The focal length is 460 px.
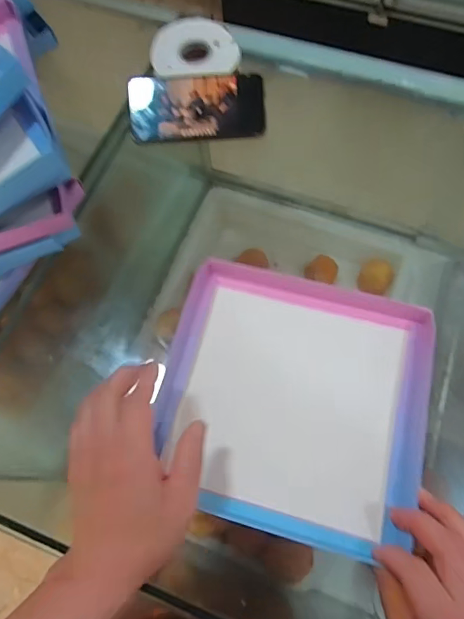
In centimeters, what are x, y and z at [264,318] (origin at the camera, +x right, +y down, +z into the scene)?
(3.1, 0.8, 43.5)

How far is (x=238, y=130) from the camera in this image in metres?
0.542

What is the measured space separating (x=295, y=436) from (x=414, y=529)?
4.65 inches

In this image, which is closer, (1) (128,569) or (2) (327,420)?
(1) (128,569)

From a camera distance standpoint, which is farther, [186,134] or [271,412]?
[186,134]

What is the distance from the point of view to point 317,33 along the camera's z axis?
172.5cm

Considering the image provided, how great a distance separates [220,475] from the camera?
15.79 inches

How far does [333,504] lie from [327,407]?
0.082 metres

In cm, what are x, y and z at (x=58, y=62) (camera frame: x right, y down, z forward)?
(-50.1, -71.4, 132.0)

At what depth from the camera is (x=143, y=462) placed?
0.312 metres

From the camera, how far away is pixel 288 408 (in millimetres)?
422

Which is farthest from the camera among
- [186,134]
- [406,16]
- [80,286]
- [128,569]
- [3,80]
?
[406,16]

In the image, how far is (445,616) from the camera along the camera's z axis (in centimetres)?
31.4

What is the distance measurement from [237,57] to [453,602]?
585mm

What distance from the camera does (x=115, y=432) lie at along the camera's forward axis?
0.320m

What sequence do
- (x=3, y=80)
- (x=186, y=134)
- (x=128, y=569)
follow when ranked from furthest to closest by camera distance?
(x=186, y=134) > (x=3, y=80) > (x=128, y=569)

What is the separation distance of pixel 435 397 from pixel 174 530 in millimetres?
595

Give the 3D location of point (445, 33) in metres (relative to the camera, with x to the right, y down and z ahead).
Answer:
(0.712, -0.917, 1.520)

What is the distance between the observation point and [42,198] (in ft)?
1.391

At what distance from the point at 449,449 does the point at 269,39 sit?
0.670m

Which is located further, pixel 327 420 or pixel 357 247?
pixel 357 247

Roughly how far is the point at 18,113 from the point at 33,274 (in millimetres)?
163

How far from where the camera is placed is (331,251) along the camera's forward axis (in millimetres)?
878
